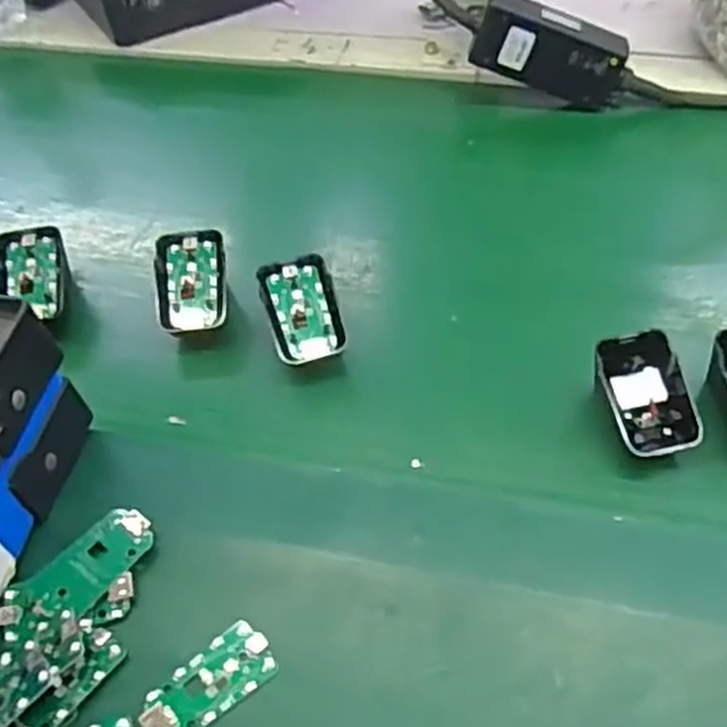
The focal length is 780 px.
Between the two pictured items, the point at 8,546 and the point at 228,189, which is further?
the point at 228,189

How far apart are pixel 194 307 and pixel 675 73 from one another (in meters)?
0.455

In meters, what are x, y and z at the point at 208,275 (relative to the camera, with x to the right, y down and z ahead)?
(-0.098, -0.055, 0.512)

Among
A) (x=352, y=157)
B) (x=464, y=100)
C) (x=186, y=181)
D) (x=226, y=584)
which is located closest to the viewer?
(x=226, y=584)

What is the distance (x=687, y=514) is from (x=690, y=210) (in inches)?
15.53

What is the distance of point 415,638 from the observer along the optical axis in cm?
36.1

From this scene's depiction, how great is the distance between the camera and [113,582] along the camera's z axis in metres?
0.386

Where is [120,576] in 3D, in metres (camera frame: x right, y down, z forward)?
(-0.120, 0.107, 0.389)

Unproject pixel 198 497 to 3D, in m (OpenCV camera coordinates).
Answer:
(-0.087, 0.072, 0.418)

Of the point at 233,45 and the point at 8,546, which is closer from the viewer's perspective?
the point at 8,546

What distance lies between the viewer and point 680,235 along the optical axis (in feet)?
2.358

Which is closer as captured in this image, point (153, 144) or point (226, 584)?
point (226, 584)

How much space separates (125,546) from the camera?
1.299 feet

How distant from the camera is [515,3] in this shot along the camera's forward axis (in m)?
0.605

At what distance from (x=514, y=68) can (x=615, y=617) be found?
0.437 meters

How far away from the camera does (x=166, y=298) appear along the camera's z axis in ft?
1.643

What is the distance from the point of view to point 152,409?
478mm

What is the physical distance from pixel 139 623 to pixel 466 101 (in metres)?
0.534

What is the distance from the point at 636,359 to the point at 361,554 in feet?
0.602

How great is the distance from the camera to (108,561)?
39.2cm

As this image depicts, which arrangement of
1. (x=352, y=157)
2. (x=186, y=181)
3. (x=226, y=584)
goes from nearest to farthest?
(x=226, y=584), (x=352, y=157), (x=186, y=181)

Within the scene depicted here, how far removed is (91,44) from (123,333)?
390mm

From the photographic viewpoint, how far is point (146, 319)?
532 millimetres
